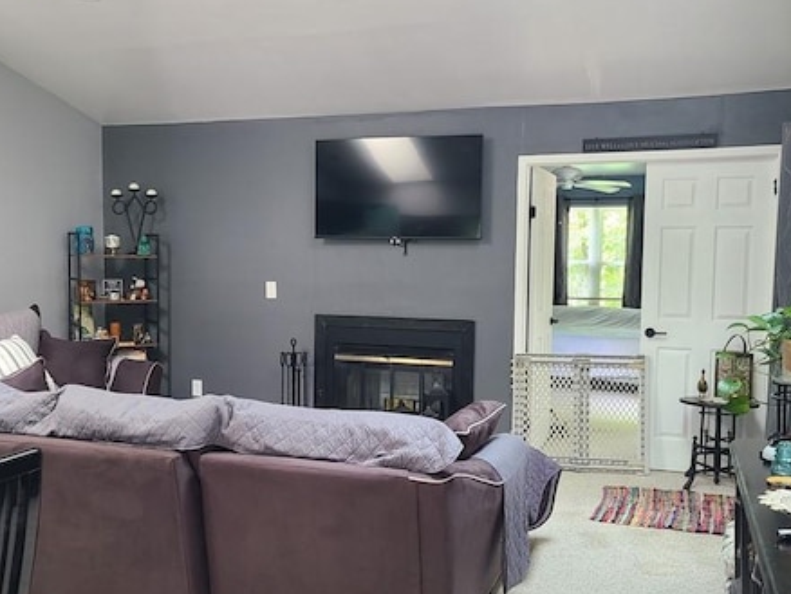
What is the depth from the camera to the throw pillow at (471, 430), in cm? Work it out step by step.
Edge pixels: (456, 436), (506, 406)
Real size parallel to the image plane ~ 20.3 cm
Size in pixels = sqrt((506 - 456)**2 + (436 - 406)**2) = 58 px
Focal length ~ 780 px
Distance = focal length * real size / size in pixels = 780 * 20.3 / 58 = 273.0 cm
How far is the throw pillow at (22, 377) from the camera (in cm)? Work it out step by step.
Edge pixels: (1, 380), (46, 380)
Real size parallel to the image plane ~ 27.3 cm
Size in pixels = 46 - 1 = 45 px
Distance = focal length * real size / size in pixels = 780 * 27.3 / 45 = 473.2 cm
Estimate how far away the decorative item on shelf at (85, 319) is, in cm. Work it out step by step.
Edge pixels: (82, 302), (84, 340)
Real size parallel to the image plane ~ 30.2 cm
Size in pixels = sqrt((84 - 82)**2 + (340 - 302)**2) = 38 px
Distance = focal length * real size / size in pixels = 780 * 30.2 / 38 = 619.9 cm
